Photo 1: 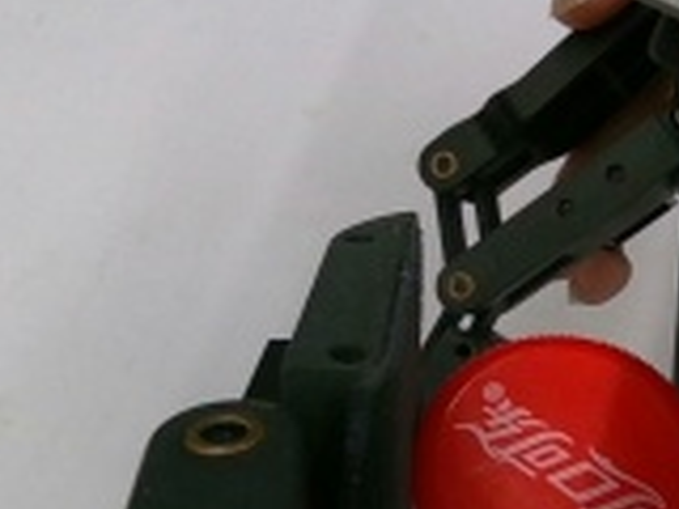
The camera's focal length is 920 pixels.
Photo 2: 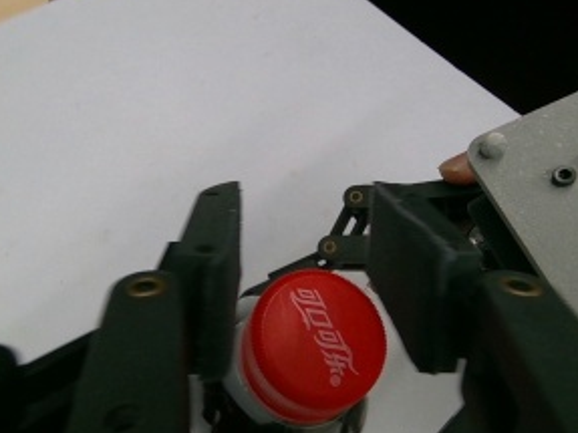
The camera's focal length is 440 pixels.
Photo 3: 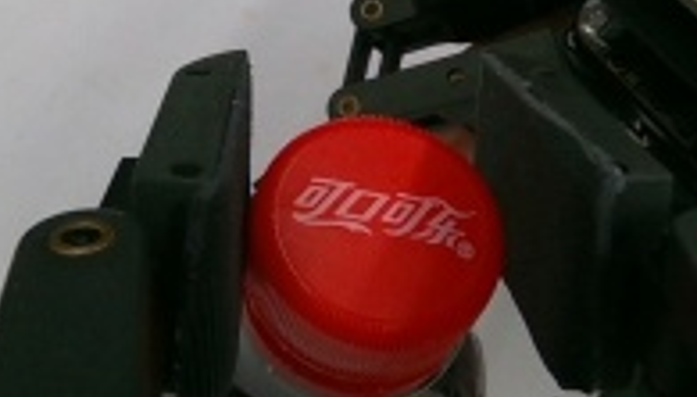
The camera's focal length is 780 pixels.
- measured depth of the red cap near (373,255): 9.3 cm
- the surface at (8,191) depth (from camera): 29.3 cm
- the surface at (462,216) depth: 9.4 cm
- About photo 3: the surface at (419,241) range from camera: 9.2 cm
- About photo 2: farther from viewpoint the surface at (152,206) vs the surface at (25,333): the surface at (152,206)
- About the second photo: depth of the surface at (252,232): 32.8 cm
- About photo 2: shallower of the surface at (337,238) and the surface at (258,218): the surface at (337,238)
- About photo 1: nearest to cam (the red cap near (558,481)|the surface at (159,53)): the red cap near (558,481)
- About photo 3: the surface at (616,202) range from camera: 7.9 cm
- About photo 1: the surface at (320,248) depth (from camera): 33.2 cm
